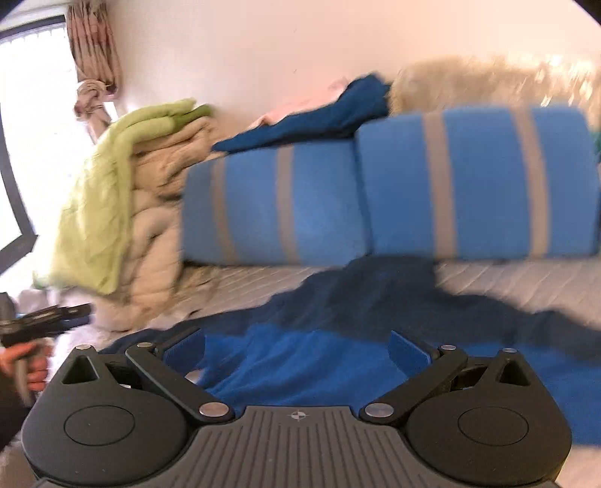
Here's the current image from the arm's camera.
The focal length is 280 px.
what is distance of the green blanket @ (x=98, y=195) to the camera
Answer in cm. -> 59.4 cm.
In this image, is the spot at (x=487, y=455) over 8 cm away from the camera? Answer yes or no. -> No.
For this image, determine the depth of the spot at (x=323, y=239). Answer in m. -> 0.675 m.
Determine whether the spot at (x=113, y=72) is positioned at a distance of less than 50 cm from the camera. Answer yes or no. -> No.
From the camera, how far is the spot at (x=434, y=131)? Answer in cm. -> 49.4 cm.
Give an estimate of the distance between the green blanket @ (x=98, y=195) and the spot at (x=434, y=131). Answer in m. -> 0.826 m.
